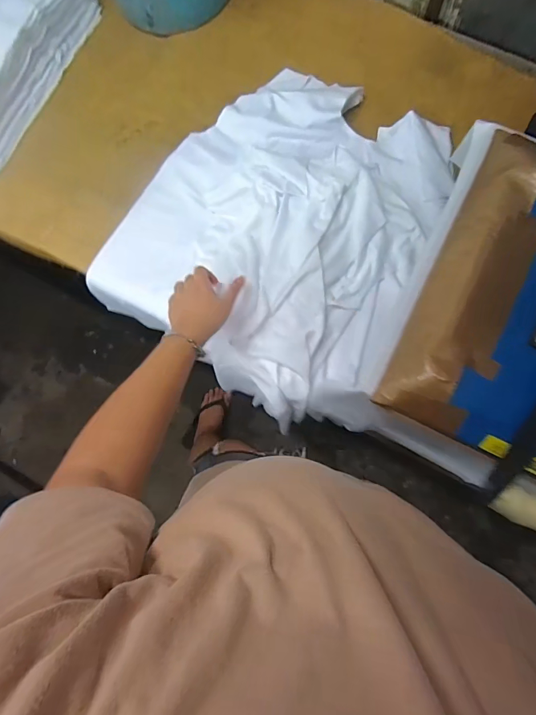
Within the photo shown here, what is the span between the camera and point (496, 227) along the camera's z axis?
462mm

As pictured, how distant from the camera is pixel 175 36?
2.514 ft

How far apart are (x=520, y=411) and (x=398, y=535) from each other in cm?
24.8

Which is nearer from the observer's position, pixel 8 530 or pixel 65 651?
pixel 65 651

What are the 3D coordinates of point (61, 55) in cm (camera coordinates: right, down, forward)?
(-41.6, -61.1, 77.5)

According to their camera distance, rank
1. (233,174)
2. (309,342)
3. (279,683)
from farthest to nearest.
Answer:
1. (233,174)
2. (309,342)
3. (279,683)

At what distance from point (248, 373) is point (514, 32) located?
0.814 m

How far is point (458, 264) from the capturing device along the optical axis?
46.9cm

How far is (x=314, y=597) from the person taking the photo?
0.673ft

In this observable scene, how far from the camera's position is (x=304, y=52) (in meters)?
0.747

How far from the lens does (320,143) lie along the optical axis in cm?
68.6

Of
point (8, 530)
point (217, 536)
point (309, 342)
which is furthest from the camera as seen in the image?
point (309, 342)

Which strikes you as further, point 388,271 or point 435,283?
point 388,271

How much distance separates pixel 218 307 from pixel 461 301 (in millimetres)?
307

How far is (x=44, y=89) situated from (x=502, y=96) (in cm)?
87.6

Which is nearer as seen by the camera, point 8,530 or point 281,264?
point 8,530

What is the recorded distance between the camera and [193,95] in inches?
29.71

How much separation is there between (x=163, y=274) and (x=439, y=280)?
0.457 meters

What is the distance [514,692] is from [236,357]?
1.666ft

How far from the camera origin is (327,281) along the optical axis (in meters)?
0.630

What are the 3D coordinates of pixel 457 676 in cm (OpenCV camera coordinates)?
(9.9, 16.6, 20.0)

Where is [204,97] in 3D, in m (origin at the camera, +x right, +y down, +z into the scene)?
(-0.125, -0.511, 0.754)

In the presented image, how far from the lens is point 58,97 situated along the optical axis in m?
0.755
